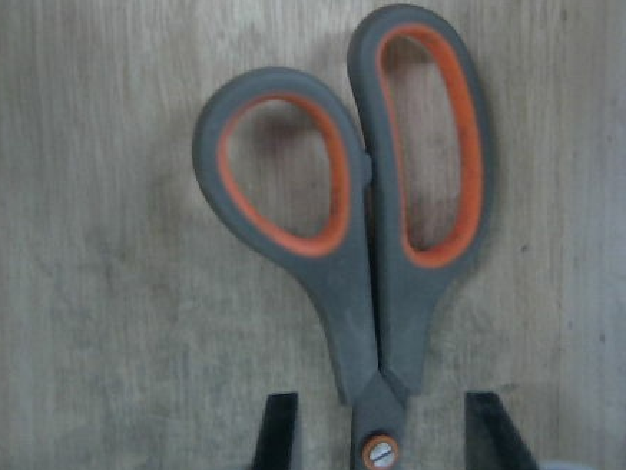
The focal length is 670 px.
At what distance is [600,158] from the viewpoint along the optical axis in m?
0.170

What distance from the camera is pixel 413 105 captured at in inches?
7.14

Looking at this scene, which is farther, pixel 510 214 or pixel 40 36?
pixel 510 214

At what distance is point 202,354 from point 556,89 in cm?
12.4

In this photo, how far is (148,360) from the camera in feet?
0.612

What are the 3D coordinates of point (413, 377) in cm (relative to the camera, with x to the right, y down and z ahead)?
(2.8, 4.0, 18.9)

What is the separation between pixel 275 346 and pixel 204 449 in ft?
0.117

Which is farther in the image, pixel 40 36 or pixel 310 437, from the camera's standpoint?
pixel 310 437

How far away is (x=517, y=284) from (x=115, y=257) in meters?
0.114

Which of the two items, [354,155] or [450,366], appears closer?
[354,155]

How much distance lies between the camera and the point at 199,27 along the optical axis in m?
0.172

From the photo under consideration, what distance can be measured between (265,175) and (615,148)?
0.296 ft

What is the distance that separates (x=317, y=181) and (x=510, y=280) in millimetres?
64

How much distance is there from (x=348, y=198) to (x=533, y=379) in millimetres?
81

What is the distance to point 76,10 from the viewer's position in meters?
0.168

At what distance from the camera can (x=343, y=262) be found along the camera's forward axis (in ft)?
0.581

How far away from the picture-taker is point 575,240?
0.611 ft

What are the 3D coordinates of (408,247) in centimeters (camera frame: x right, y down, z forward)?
(2.6, 0.3, 18.0)

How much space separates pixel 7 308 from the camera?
0.593 feet

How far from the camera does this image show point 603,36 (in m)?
0.165

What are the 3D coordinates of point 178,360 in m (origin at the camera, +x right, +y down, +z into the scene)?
(-0.037, 0.034, 0.187)
